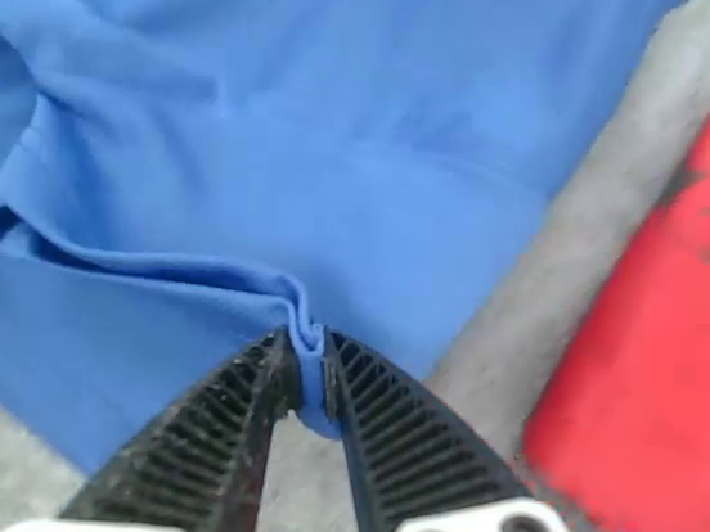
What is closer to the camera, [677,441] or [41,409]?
[41,409]

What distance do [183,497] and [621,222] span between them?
0.561 feet

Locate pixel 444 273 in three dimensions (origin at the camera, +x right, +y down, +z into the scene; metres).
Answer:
(0.026, 0.002, 0.170)

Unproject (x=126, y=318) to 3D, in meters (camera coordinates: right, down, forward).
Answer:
(-0.064, 0.015, 0.162)

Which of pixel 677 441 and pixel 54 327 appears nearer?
pixel 54 327

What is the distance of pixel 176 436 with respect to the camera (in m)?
0.096

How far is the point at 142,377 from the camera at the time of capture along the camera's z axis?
16.4cm

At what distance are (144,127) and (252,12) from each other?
0.149ft

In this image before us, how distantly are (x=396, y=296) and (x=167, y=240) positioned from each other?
0.068 metres

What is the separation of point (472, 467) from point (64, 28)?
0.152 m

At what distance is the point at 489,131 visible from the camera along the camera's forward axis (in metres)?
0.175

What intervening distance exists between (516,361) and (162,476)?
0.455ft

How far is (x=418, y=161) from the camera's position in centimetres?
17.7

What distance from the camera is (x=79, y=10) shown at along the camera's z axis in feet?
0.523

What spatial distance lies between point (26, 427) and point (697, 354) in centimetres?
20.7

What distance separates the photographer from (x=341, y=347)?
0.132 meters

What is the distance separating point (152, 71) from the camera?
0.540ft

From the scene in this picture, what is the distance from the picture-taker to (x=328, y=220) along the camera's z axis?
0.173m

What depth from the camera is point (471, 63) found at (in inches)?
6.93

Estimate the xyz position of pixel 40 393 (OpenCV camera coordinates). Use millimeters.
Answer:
(-89, 36, 164)
